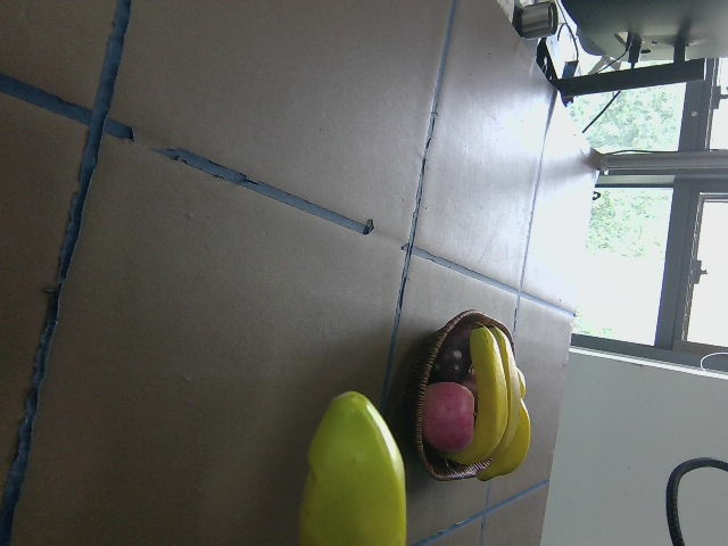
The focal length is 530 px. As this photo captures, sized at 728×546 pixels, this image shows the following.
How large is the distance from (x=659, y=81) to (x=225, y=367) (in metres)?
1.046

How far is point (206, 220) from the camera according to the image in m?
0.408

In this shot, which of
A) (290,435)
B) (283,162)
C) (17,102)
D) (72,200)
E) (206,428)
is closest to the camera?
(17,102)

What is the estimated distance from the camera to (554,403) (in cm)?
121.6

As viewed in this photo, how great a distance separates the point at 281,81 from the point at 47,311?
0.262 m

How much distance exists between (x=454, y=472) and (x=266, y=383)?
0.349m

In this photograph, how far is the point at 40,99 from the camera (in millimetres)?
307

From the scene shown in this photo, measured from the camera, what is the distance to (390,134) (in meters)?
0.595

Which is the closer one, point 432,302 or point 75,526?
point 75,526

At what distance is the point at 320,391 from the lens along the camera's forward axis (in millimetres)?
539

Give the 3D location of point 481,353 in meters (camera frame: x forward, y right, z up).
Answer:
(0.655, 0.145, -0.096)

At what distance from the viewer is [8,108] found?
0.295 m

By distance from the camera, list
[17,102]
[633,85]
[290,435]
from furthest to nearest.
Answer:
[633,85], [290,435], [17,102]

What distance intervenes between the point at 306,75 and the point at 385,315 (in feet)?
0.912

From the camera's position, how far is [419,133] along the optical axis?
64.0 centimetres

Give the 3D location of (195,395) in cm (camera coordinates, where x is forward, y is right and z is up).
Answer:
(41.6, -13.3, -9.4)

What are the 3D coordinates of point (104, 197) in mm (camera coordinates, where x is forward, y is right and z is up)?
(343, -169, 51)

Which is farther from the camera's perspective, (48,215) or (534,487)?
(534,487)

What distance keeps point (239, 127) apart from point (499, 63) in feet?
1.732

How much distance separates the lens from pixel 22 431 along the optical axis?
12.47 inches

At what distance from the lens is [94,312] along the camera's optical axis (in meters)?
0.346

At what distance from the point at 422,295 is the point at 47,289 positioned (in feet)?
1.483

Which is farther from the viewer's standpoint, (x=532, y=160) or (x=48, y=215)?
(x=532, y=160)
